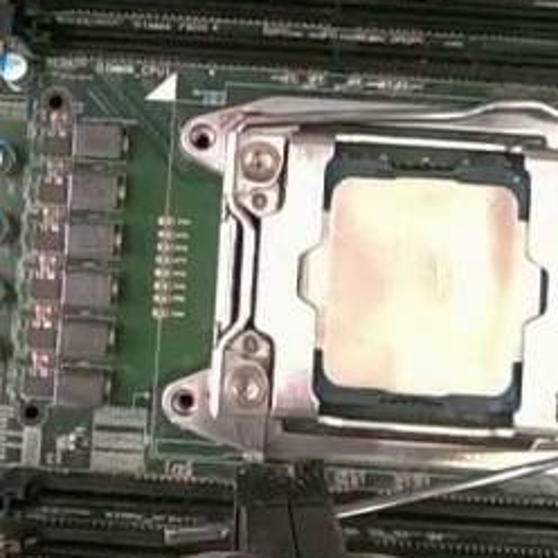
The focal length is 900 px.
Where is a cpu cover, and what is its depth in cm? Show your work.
Position in the image: (268, 291)
Edge pixels: (408, 467), (417, 109)
Size in pixels = √((417 - 408)² + (467 - 109)²) = 358 px
Physical size ≈ 7.4 cm
Depth = focal length · physical size / size in pixels = 900 · 7.4 / 358 = 18.6 cm
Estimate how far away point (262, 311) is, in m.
0.183
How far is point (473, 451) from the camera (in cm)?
18.3
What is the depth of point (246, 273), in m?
0.185
